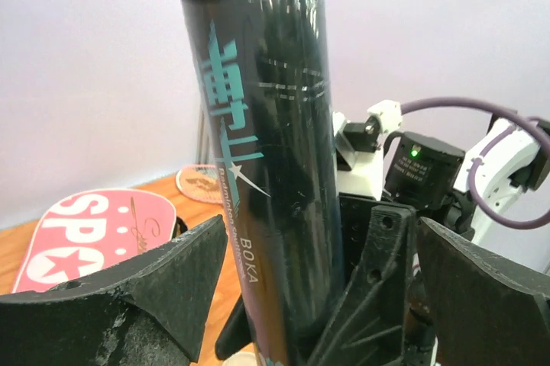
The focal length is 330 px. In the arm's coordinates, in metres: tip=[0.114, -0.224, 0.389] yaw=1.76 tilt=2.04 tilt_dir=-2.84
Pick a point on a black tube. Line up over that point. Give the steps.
Black tube: at (257, 38)
Going straight down, the gripper lands at: (289, 351)
Gap right in the picture: about -0.041 m
Gap up in the picture: about 0.013 m
Picture right, in the arm's axes = (cos(yaw), sin(yaw)) = (cos(1.76), sin(1.76)) = (-0.188, 0.982)
Picture up, in the arm's axes = (-sin(yaw), cos(yaw)) = (-0.982, -0.188)
Move = gap right * picture right + gap up * picture up = -0.041 * (-0.188, 0.982) + 0.013 * (-0.982, -0.188) = (-0.005, -0.043) m
New position = tip + move = (0.114, -0.224) + (-0.005, -0.043) = (0.109, -0.267) m
Distance to move = sqrt((-0.005)^2 + (-0.043)^2) = 0.043 m
Already lined up (within 0.02 m)? 0.043 >= 0.02, so no
